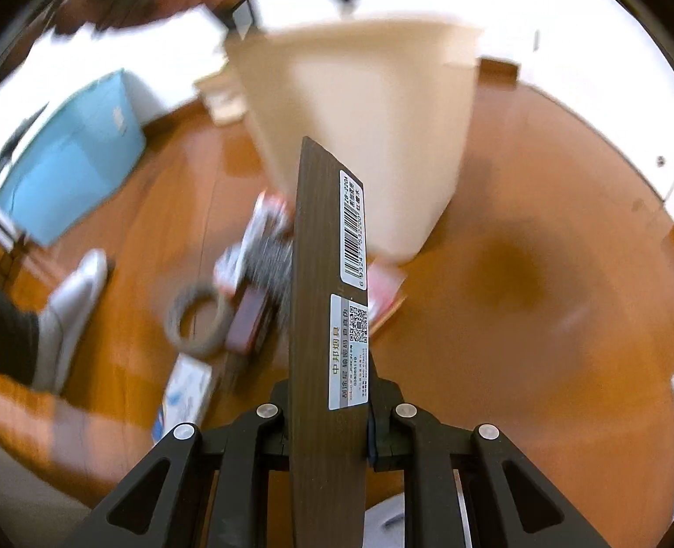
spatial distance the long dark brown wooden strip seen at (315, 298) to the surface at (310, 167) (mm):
46
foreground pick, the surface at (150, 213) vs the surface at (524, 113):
surface at (150, 213)
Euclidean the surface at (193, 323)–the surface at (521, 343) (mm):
394
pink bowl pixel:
not in this picture
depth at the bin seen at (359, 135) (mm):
204
